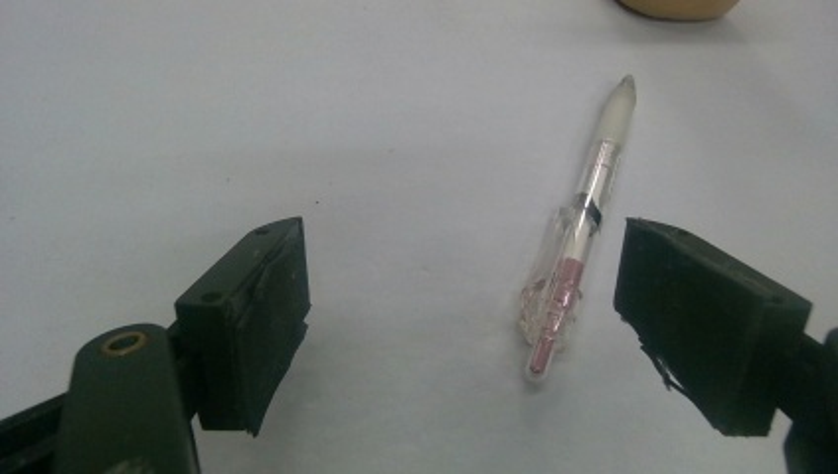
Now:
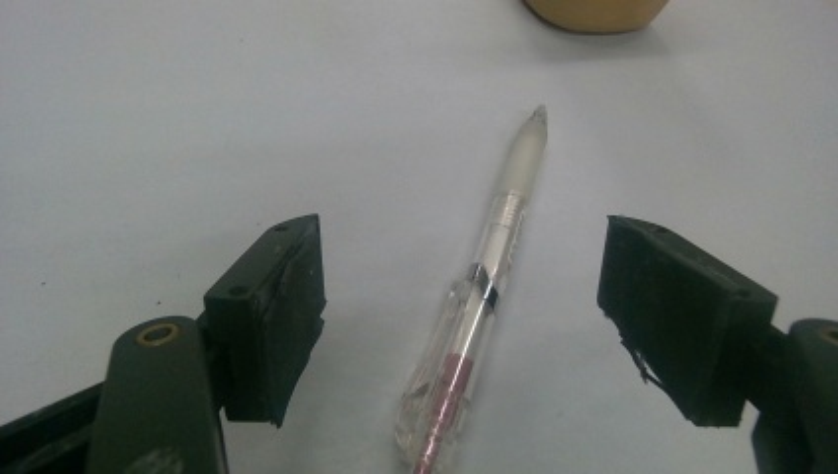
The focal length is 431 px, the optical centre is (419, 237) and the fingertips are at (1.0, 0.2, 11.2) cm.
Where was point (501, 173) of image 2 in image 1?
[593, 130]
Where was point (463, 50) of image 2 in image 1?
[556, 27]
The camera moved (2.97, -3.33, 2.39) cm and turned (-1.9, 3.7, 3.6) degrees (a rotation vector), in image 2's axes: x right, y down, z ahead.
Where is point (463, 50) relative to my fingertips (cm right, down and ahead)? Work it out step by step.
Same point in image 1: (556, 27)
Lens distortion: small
Without the rotation = (556, 27) rotated by (1.9, -3.7, -3.6) degrees = (514, 5)
Disparity in x = 514 − 463 = 51 px
Pixels from centre = 514 − 419 = 95 px
Depth = (focal length × move right − pixels from centre × move ahead) ÷ disparity = (431 × 2.97 − 95 × 2.39) ÷ 51 = (1280.07 − 227.05) ÷ 51 = 1053.02 ÷ 51 = 20.6 cm
Right of the camera = (x − centre x) × depth ÷ focal length = (463 − 419) × 20.6 ÷ 431 = 2.1 cm
Down from the camera = (y − centre y) × depth ÷ focal length = (50 − 237) × 20.6 ÷ 431 = -8.9 cm
From the fingertips = (right, down, depth) − fingertips = (2.1, -8.9, 20.6) − (1.0, 0.2, 11.2) = (1.1, -9.1, 9.4) cm
Is that point where the fingertips would close? no
